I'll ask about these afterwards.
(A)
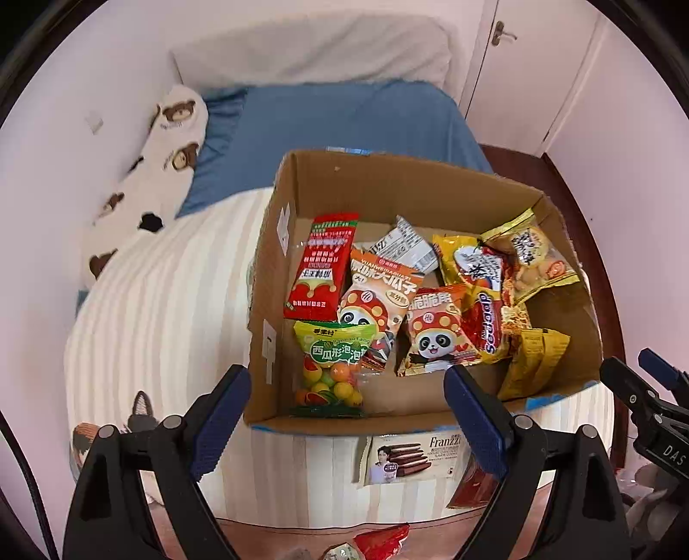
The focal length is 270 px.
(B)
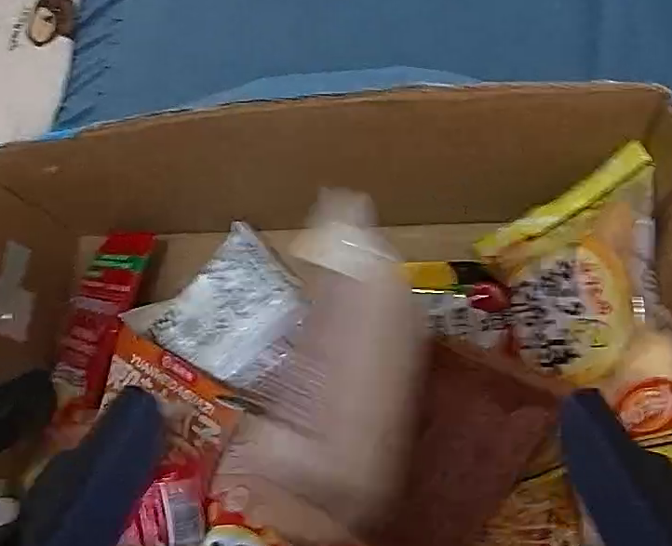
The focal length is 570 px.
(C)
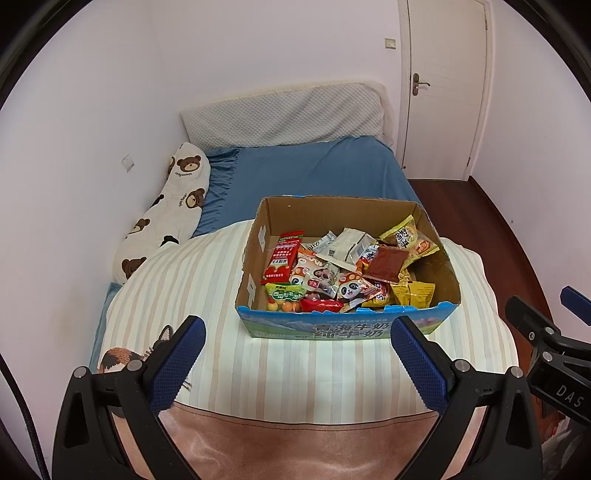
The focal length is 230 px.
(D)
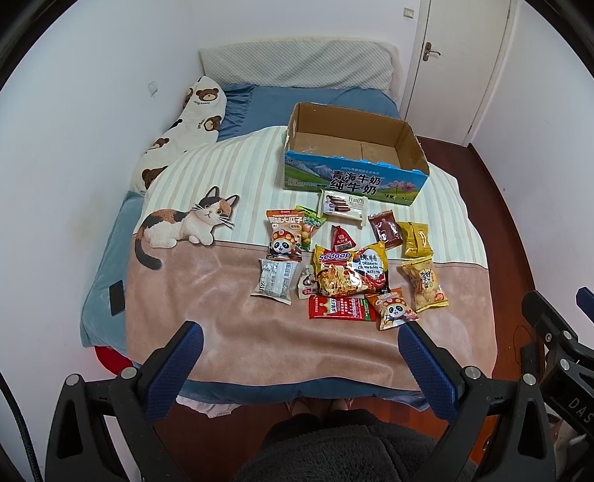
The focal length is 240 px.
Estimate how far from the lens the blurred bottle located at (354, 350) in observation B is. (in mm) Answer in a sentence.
It's roughly 222 millimetres from the lens.

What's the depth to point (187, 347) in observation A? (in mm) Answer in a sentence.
The camera is 257 millimetres from point (187, 347) in observation A.

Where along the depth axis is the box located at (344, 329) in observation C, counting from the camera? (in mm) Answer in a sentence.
It's roughly 316 millimetres from the lens.

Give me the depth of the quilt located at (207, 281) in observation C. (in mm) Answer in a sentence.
I'd estimate 447 millimetres.

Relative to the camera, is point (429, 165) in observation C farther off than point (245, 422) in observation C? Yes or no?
Yes

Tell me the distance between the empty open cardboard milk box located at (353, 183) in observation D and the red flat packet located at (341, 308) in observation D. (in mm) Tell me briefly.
approx 277 millimetres

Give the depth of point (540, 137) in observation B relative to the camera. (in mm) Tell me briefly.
Looks like 203 millimetres.

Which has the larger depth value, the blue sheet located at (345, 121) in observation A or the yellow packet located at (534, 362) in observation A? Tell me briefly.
The blue sheet, I'd say.

